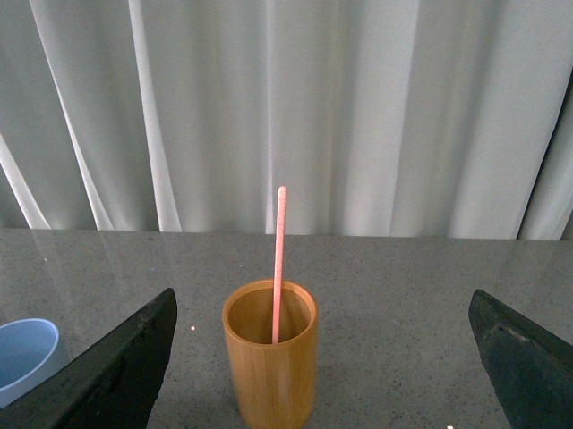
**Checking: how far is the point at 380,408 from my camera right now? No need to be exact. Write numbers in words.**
three hundred sixty-four millimetres

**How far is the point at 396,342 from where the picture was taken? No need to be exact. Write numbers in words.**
four hundred forty millimetres

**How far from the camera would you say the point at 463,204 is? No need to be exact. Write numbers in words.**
six hundred thirty-three millimetres

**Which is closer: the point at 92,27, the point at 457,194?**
the point at 92,27

